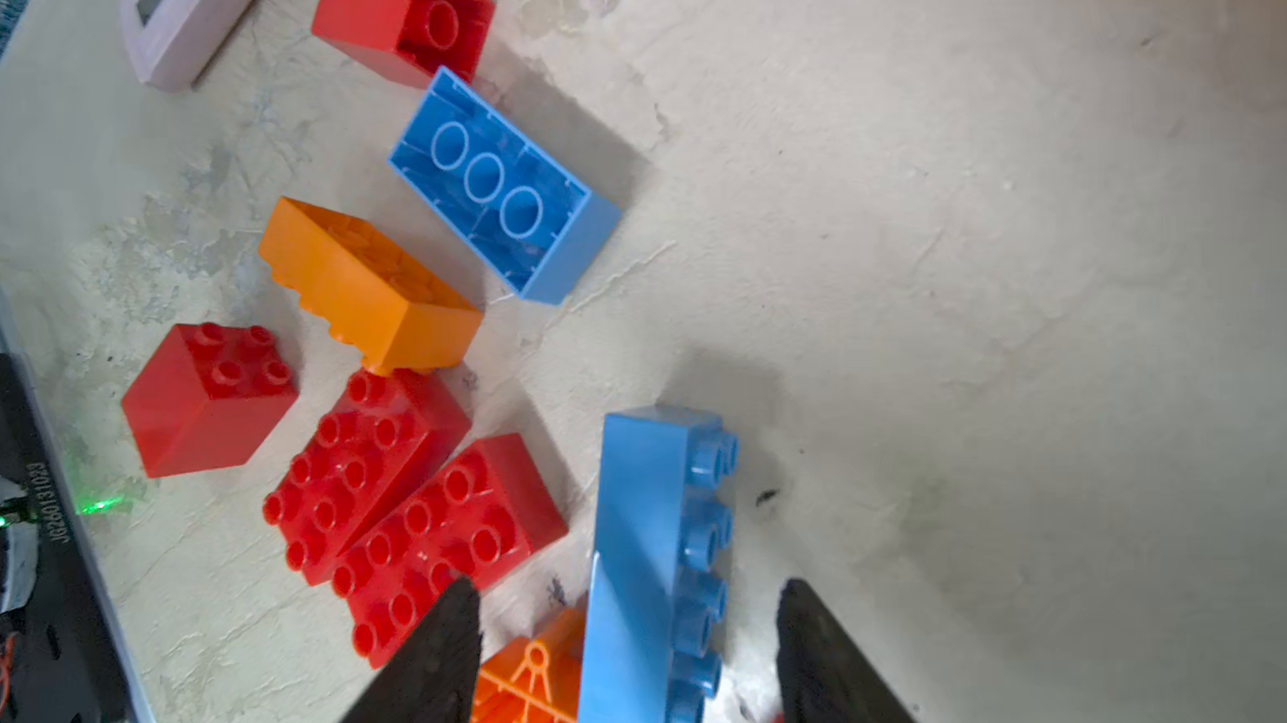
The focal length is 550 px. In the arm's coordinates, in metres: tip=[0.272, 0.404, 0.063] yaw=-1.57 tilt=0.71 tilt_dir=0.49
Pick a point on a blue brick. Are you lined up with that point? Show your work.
Blue brick: at (651, 588)
Going straight down, the gripper lands at: (676, 579)
Error right in the picture ≈ -0.006 m
Error up in the picture ≈ -0.003 m
Picture right, in the arm's axes = (cos(yaw), sin(yaw)) = (cos(-1.57), sin(-1.57)) = (0.001, -1.000)
Picture up, in the arm's axes = (-sin(yaw), cos(yaw)) = (1.000, 0.001)
Move = error right * picture right + error up * picture up = -0.006 * (0.001, -1.000) + (-0.003) * (1.000, 0.001) = (-0.003, 0.006) m
New position = tip + move = (0.272, 0.404) + (-0.003, 0.006) = (0.269, 0.410) m
Length of the move = sqrt((-0.003)^2 + 0.006^2) = 0.007 m
Lined up (within 0.02 m)? 0.007 < 0.02, so yes
